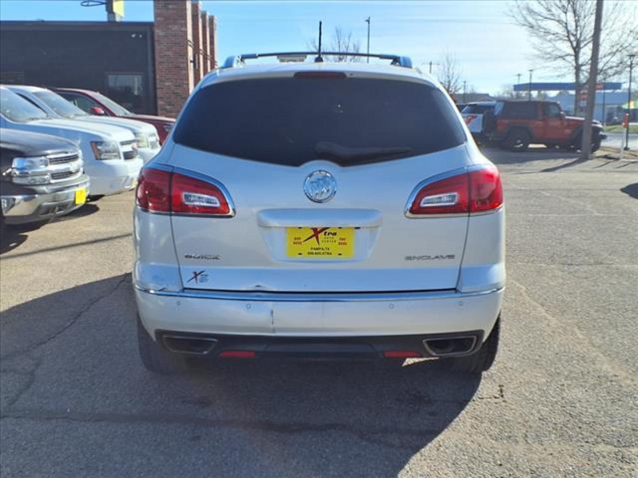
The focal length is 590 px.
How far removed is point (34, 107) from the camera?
938cm

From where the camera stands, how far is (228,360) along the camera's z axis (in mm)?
3834

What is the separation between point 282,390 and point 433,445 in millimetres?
993

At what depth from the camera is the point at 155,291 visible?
2.89 meters

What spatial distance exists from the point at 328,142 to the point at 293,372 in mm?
1629

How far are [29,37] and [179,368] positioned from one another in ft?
67.2

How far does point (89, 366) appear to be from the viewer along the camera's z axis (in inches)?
150

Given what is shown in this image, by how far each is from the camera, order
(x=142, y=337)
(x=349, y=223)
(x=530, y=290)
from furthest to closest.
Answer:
1. (x=530, y=290)
2. (x=142, y=337)
3. (x=349, y=223)

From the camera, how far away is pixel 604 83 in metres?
32.7

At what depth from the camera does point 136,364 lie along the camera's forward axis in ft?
12.6

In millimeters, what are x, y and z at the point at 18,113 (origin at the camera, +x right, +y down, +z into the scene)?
(-4508, -1884, 8812)

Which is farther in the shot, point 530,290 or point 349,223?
point 530,290

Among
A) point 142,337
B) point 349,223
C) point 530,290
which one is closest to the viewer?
point 349,223

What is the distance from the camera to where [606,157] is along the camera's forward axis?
69.7 ft

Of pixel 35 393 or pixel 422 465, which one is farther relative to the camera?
pixel 35 393

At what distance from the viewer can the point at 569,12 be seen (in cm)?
2934

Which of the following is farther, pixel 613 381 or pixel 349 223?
pixel 613 381

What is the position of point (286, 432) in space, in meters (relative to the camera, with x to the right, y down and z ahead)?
(-0.17, 1.01, 3.07)

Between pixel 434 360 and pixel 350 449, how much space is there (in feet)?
3.89

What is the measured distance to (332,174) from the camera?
277cm

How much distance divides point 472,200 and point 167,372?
207 cm

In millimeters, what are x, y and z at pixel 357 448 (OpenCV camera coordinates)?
(193, 1042, 2920)

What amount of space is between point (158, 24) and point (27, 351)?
1730cm
